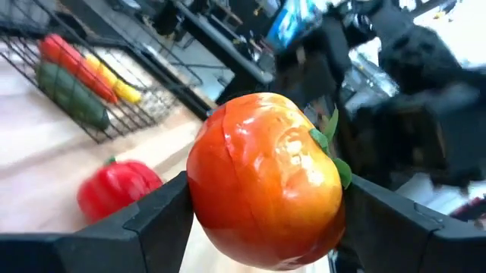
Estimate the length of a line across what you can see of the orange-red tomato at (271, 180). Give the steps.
Actual span ~ 5.2 cm
Edges: (200, 221), (323, 152)
Apparent span = sqrt((323 - 200)**2 + (221 - 152)**2) = 141 px
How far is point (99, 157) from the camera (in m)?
0.34
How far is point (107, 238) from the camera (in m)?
0.05
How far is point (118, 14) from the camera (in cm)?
344.4
